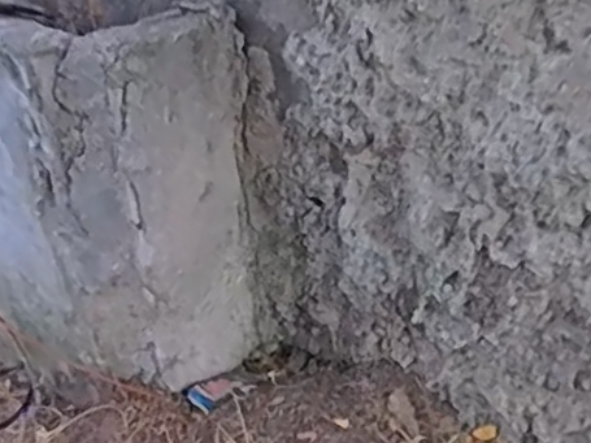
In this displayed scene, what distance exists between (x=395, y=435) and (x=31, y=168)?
59.8cm

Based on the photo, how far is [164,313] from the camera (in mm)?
1070

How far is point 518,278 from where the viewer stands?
95.0 centimetres

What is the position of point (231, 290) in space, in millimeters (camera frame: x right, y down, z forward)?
(-97, 105, 1173)

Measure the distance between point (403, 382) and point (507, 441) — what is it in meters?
0.162

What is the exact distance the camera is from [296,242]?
1.149 metres

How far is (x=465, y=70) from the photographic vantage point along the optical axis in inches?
34.27

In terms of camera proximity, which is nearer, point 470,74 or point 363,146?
point 470,74

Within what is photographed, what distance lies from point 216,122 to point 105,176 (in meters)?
0.177

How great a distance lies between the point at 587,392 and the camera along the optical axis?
95.1cm

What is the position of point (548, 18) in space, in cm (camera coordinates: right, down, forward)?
(25.3, -20.1, 79.9)

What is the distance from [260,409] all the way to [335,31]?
530mm

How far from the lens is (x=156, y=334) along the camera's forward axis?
1.077 metres

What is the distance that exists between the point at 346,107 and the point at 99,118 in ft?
0.985

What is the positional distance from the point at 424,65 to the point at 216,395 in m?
0.559

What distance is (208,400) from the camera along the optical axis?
3.678ft

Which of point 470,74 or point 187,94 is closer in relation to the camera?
point 470,74

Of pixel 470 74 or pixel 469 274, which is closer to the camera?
pixel 470 74

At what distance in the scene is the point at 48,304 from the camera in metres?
1.128

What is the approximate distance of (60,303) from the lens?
1.102 m

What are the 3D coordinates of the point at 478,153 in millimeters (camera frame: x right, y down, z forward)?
(210, -77, 906)
